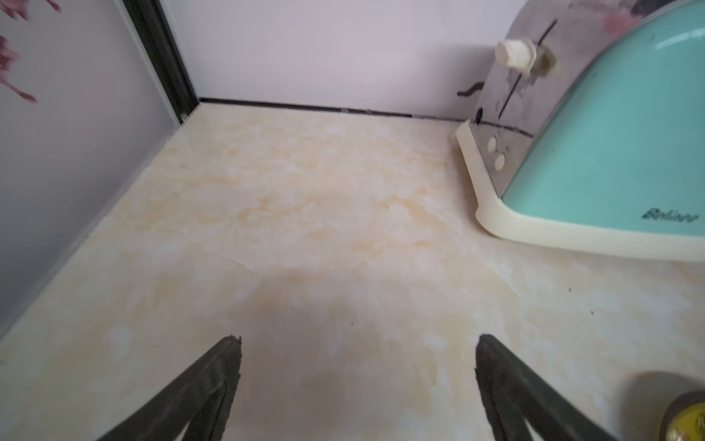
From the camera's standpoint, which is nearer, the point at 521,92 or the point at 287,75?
the point at 521,92

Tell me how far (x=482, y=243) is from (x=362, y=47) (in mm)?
315

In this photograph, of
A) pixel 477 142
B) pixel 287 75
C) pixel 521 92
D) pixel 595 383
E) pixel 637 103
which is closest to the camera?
pixel 637 103

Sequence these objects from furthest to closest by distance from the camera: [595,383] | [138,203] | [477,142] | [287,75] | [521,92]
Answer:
[287,75], [477,142], [138,203], [521,92], [595,383]

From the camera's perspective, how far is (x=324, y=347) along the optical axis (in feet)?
0.590

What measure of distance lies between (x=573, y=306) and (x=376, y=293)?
0.173m

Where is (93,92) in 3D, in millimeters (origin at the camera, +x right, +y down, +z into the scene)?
(-303, -128, 284)

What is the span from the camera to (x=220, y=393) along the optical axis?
8.4cm

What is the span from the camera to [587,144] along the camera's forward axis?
0.572 ft

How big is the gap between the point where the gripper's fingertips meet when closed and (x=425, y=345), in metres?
0.114

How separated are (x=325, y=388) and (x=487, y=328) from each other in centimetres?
13.2

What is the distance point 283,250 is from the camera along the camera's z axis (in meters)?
0.229

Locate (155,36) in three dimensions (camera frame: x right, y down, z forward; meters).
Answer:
(-0.274, -0.224, 0.337)

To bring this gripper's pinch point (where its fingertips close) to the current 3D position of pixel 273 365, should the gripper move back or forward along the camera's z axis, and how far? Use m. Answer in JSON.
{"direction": "forward", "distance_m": 0.075}

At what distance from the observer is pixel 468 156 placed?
0.294 m

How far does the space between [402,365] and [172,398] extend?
0.150 m

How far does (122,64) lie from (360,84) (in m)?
0.325

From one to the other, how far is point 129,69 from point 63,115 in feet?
0.372

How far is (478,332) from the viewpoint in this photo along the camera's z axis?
0.195 meters

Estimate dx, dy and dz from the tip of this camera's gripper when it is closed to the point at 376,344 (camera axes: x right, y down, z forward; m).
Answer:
(0.016, 0.043, 0.089)

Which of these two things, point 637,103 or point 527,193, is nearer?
point 637,103

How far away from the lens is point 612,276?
237mm

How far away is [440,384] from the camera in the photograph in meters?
0.171

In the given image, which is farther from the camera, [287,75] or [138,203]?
[287,75]

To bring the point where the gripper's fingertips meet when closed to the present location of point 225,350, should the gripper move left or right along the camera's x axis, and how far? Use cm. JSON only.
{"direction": "left", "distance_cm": 4.6}

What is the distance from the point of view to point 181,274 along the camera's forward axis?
0.207 m

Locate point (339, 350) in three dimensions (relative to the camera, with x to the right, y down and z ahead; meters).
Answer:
(-0.011, 0.095, 0.180)
